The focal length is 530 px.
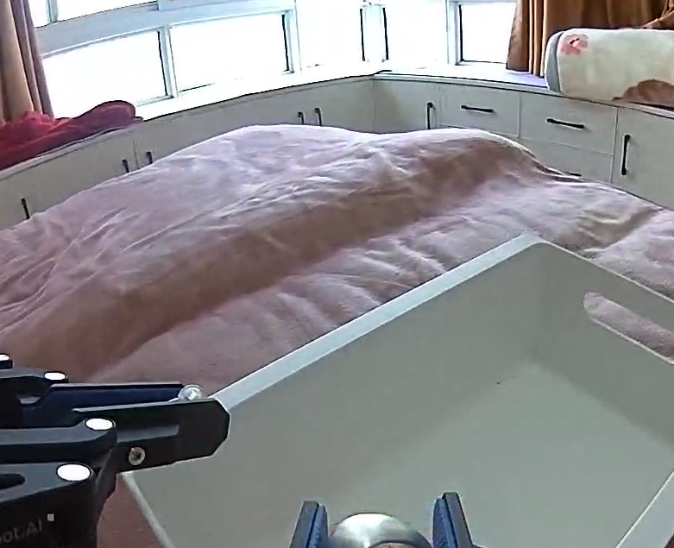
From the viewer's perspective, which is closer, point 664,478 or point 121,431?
point 121,431

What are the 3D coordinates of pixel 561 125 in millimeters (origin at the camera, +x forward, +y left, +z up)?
(1578, -708, 511)

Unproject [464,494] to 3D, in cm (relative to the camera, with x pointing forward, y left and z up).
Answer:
(27.9, -7.3, -12.6)

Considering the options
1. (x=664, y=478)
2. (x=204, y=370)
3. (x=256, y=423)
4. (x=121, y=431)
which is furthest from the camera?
(x=204, y=370)

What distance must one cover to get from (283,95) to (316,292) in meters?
1.62

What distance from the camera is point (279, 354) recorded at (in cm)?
38.9

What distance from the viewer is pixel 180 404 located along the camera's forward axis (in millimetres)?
146

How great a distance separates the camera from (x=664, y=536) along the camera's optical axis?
141 mm

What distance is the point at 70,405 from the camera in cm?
14.3

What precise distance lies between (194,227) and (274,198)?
9.6 centimetres

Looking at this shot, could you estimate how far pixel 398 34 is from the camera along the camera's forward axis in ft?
9.05

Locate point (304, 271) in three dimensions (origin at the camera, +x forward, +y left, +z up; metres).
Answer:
(0.517, 0.032, 0.003)

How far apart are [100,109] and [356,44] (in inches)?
68.68

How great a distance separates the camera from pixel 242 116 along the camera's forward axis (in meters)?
1.83

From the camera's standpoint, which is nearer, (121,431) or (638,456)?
(121,431)

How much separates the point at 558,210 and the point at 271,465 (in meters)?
0.51

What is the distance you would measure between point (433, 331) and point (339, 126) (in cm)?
192.5

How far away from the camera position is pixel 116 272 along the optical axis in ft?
1.67

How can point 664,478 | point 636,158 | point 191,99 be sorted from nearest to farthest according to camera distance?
point 664,478 < point 636,158 < point 191,99

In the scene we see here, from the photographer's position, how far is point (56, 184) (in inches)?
57.36

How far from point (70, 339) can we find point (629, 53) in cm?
154.8

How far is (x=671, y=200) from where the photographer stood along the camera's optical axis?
1.34m

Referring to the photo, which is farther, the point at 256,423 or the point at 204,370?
the point at 204,370
